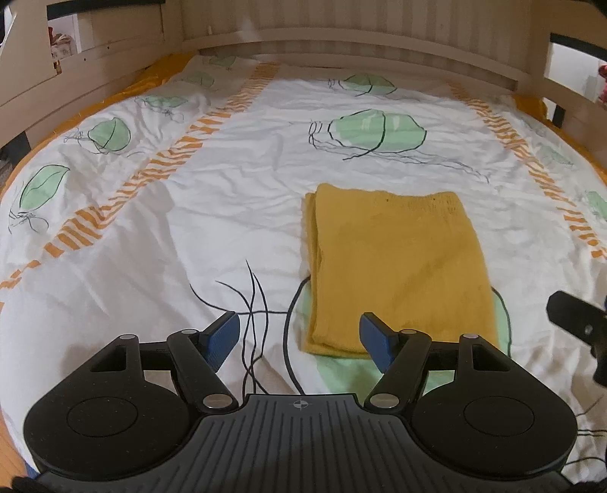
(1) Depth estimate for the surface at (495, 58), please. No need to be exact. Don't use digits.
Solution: Eighty-six centimetres.
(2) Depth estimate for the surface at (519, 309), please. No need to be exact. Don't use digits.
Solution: Twenty-two centimetres.
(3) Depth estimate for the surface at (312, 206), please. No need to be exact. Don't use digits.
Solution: Thirty-four centimetres.
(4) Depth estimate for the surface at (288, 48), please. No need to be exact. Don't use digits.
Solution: One hundred four centimetres.
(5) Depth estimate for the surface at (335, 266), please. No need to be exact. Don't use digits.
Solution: Twenty-five centimetres.
